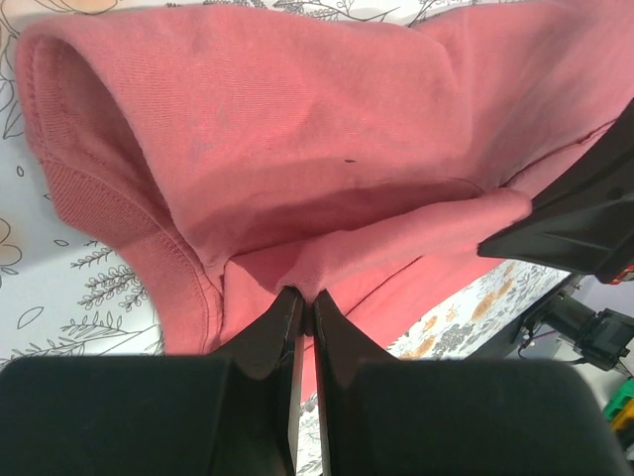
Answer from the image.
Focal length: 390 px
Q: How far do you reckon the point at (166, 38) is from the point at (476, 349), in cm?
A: 56.5 centimeters.
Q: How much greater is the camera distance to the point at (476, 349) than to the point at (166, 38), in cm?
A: 44.0 centimeters.
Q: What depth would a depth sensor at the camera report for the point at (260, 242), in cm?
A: 18.9 centimeters.
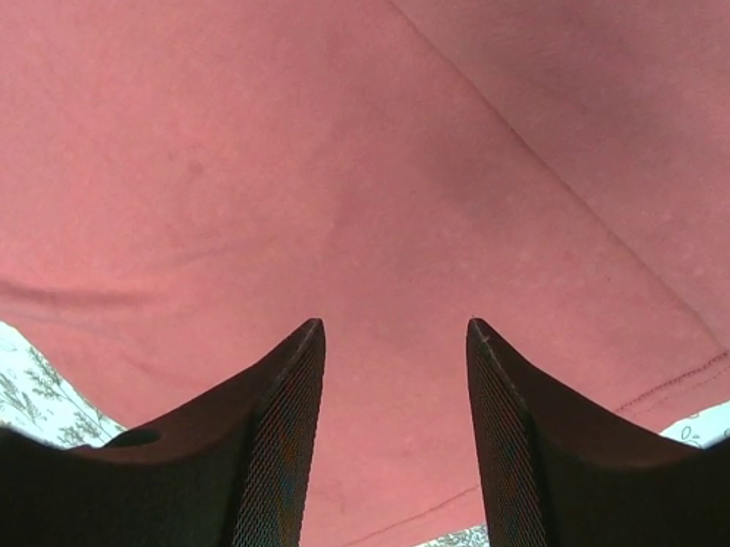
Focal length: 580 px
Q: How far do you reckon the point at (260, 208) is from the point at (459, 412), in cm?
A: 12.2 centimeters.
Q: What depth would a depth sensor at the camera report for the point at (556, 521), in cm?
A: 6.1 centimeters.
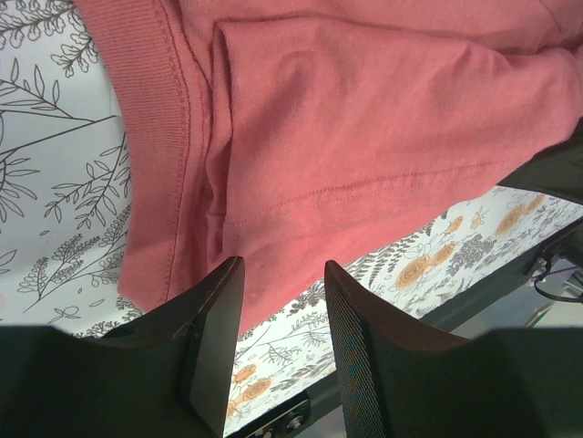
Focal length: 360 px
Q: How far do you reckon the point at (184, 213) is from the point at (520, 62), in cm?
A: 17.8 centimeters.
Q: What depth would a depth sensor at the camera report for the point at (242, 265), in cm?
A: 14.5 centimeters.
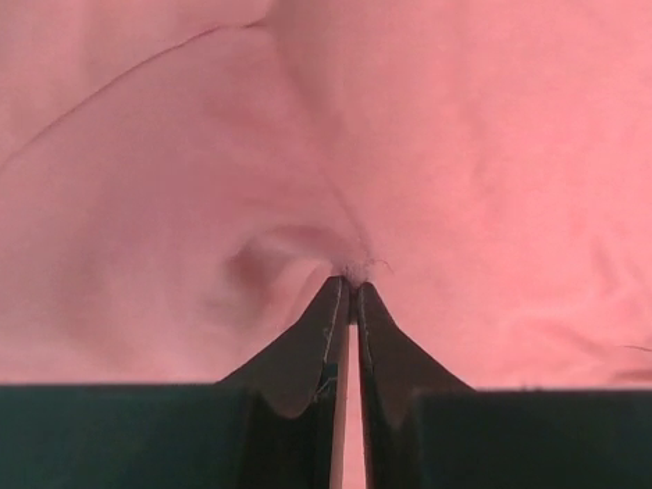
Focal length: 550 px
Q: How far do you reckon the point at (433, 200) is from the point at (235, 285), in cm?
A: 8.7 centimeters.
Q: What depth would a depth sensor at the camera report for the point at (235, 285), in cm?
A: 22.6 centimeters.
